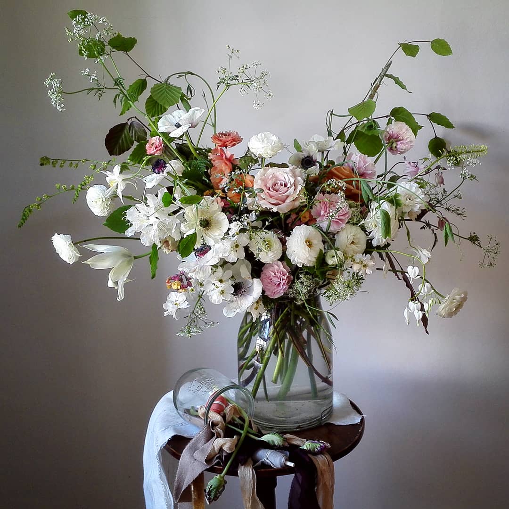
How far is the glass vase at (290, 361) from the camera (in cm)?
100.6
